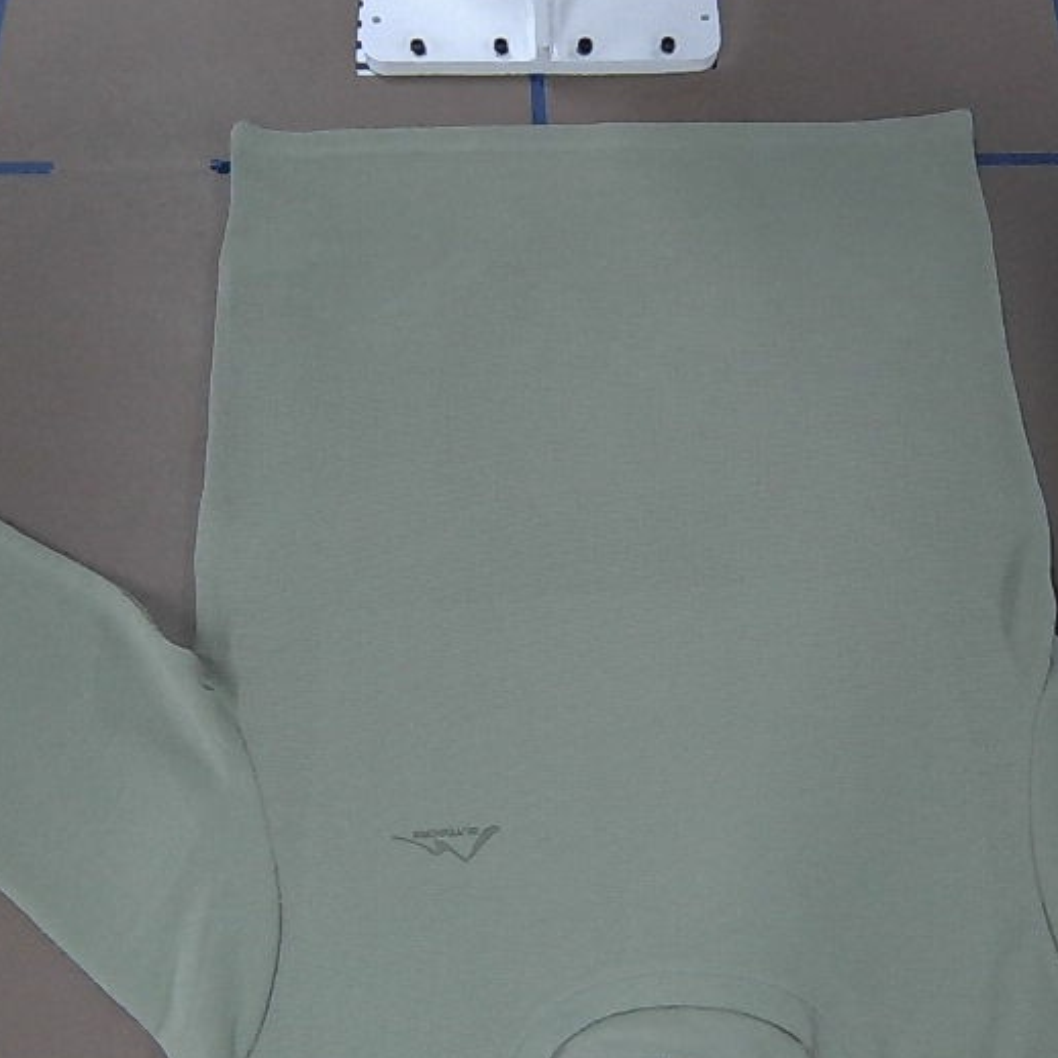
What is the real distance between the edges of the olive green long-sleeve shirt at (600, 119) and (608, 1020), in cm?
60.7
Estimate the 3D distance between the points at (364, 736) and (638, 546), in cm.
20.1
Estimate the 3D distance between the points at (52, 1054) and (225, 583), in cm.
27.3
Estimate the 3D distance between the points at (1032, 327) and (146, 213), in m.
0.612
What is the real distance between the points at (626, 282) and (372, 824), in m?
0.396
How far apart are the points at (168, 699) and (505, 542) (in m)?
0.218
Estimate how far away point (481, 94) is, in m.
1.019
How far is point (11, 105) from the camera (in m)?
1.005
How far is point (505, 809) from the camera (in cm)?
80.7
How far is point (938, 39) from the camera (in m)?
1.062
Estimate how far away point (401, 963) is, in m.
0.770
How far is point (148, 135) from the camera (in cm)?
99.1
